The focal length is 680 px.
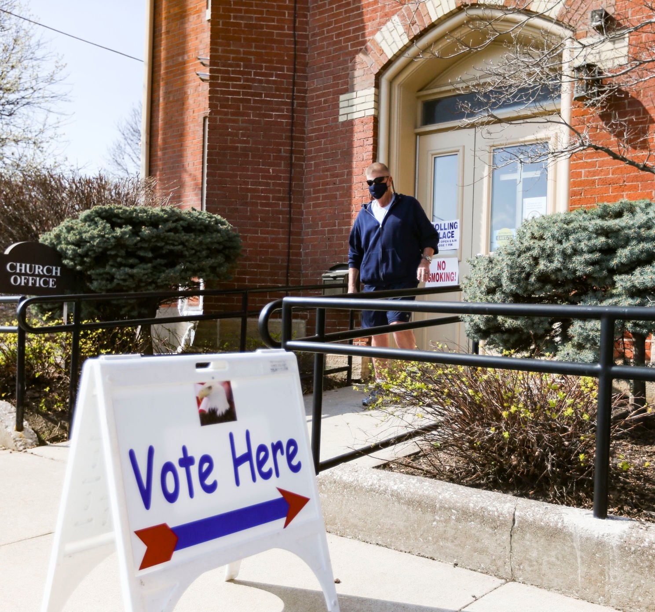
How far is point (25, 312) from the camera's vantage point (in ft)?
15.8

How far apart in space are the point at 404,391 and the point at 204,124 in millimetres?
6663

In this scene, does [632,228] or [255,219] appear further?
[255,219]

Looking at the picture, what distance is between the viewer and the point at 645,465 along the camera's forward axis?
3.26m

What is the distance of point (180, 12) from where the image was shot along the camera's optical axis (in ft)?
32.1

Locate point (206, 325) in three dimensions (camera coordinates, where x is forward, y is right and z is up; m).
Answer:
(8.38, -1.50, -0.25)

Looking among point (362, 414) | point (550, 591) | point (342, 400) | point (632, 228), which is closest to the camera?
point (550, 591)

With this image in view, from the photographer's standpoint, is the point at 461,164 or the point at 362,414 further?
the point at 461,164

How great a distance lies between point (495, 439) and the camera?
10.7 feet

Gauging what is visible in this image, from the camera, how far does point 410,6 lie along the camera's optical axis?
7242 mm

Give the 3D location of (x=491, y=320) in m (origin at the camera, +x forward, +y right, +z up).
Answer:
(4.30, 1.04, -0.09)

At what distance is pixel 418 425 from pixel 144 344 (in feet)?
11.5

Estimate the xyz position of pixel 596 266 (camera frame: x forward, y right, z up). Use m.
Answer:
(3.98, 1.58, 0.23)

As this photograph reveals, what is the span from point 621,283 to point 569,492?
1.38 meters

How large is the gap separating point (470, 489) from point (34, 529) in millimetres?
2146

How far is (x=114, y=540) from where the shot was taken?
2318 millimetres

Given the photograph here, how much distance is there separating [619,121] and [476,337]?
2.55m

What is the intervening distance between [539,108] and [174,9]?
592cm

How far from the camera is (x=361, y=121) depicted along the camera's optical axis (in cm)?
769

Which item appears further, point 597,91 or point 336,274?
point 336,274

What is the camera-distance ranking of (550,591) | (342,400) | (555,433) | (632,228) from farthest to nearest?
(342,400)
(632,228)
(555,433)
(550,591)

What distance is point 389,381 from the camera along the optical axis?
150 inches

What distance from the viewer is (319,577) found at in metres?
2.40
